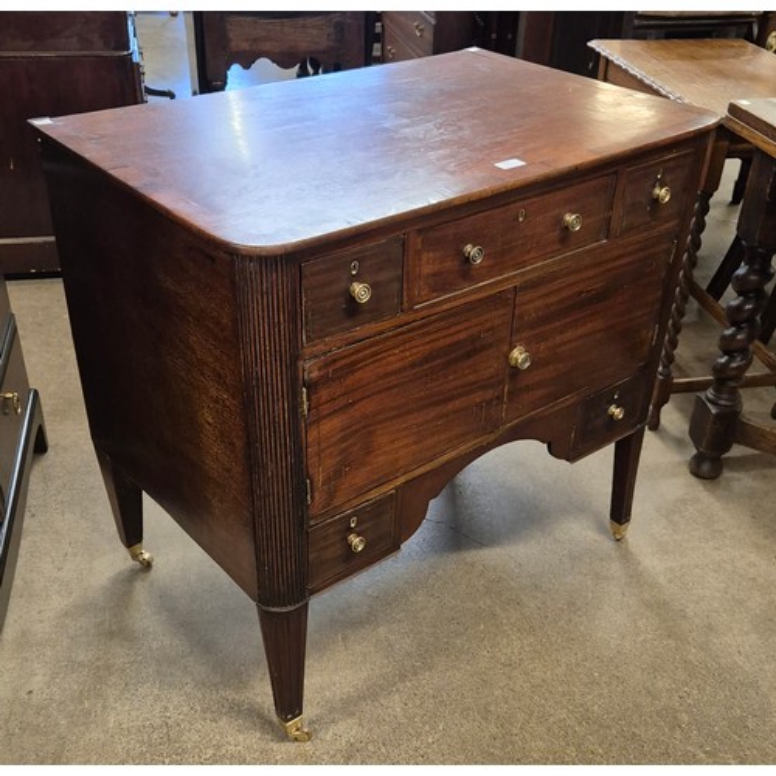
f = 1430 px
1. How long is the furniture leg foot at (624, 481) from one end to the other? [metres] No need to be exact.
It's about 0.2 metres long.
2. Is the furniture leg foot at (624, 481)'s width under 0.1 metres?
Yep.
3. What does the upper drawer row at (488, 245) measure lengthwise? [metres] No need to be exact.
0.6 metres end to end.
4. I need to know which of the polished wood top at (368, 143) and the wooden table leg at (685, 283) is farther from the camera.
The wooden table leg is further away.
